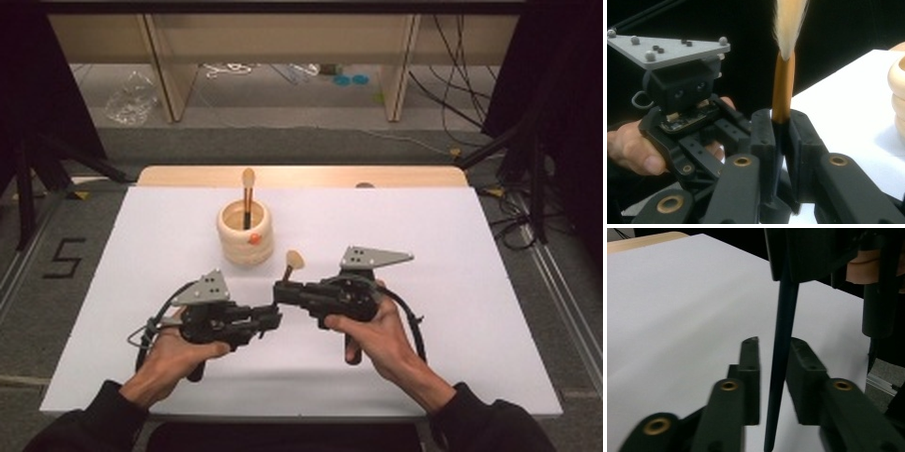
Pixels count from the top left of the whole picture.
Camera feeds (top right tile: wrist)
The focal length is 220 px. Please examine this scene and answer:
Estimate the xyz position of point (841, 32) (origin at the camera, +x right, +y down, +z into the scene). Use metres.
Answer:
(0.417, -0.390, 1.046)

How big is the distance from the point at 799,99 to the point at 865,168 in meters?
0.245

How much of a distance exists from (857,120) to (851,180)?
318 millimetres

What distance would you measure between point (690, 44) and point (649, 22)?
0.811m

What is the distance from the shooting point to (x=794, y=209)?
0.441 feet

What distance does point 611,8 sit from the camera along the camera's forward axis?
31.05 inches

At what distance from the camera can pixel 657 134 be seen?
16.1 cm

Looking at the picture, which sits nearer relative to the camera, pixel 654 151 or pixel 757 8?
pixel 654 151

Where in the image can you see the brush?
(783, 86)

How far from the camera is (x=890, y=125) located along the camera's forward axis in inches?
12.09

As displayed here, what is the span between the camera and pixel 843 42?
3.482ft

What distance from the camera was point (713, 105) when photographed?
0.625 ft

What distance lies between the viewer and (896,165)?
0.251 m

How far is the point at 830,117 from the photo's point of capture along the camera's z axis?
0.383m

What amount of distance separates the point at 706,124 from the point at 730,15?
83.1cm

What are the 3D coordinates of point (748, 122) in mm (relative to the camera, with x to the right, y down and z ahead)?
(-7, 9, 181)

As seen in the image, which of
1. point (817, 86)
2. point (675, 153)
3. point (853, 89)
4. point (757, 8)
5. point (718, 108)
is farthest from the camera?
point (757, 8)
